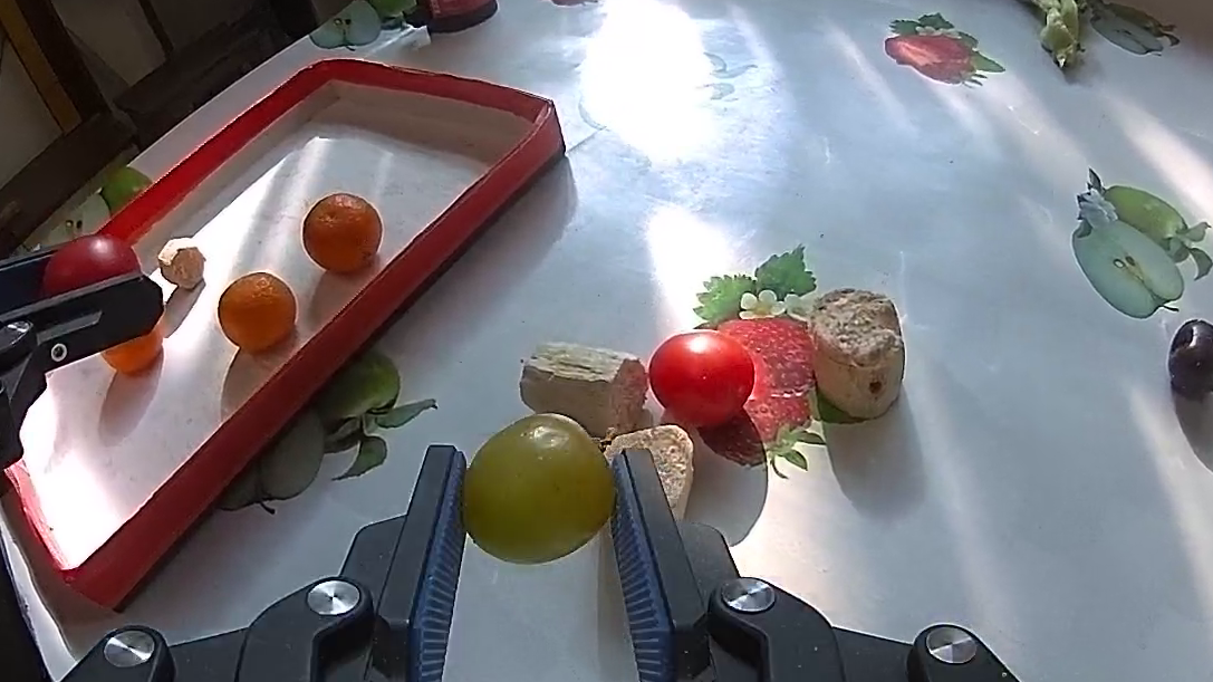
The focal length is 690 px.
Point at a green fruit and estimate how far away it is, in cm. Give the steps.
Position in the image: (537, 480)
Edge pixels: (503, 429), (565, 553)
Span in the image = √((565 − 503)² + (553 − 429)²) = 139 px
Real span ≈ 2.4 cm
Distance from the camera = focal length × real span ÷ span in the image = 690 × 2.4 ÷ 139 = 11.9 cm
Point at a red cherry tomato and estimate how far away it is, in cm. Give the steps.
Position in the image: (704, 375)
Edge pixels: (658, 349), (743, 402)
Span in the image = √((743 − 658)² + (402 − 349)²) = 100 px
Real span ≈ 3.2 cm
Distance from the camera = focal length × real span ÷ span in the image = 690 × 3.2 ÷ 100 = 22.1 cm
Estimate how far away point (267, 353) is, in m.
0.290
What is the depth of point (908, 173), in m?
0.279
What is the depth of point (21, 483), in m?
0.229
